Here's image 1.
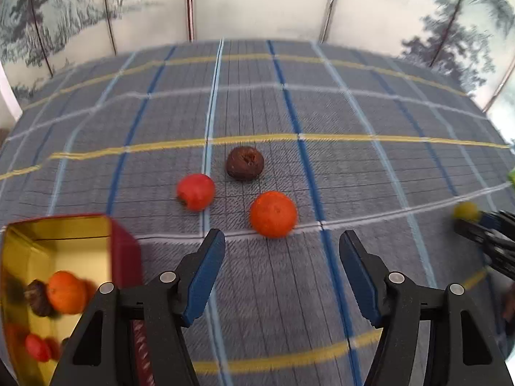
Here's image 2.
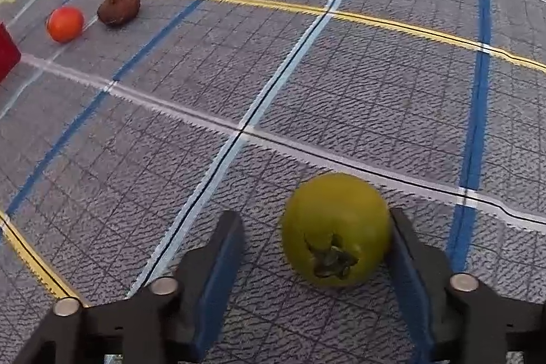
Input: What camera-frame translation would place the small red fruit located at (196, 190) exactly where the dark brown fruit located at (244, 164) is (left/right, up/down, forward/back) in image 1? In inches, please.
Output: 1.4in right, then 0.9in up, then 1.1in forward
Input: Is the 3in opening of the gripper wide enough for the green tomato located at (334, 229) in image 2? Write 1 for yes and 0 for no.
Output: 1
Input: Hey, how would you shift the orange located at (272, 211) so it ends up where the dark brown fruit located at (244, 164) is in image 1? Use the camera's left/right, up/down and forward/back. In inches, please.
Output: 1.1in left, then 1.5in up, then 1.4in forward
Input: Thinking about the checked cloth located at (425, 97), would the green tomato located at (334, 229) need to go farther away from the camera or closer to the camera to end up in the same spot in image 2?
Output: farther
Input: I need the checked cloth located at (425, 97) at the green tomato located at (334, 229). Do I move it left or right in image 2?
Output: left
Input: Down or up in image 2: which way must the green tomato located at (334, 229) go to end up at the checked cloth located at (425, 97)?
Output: up
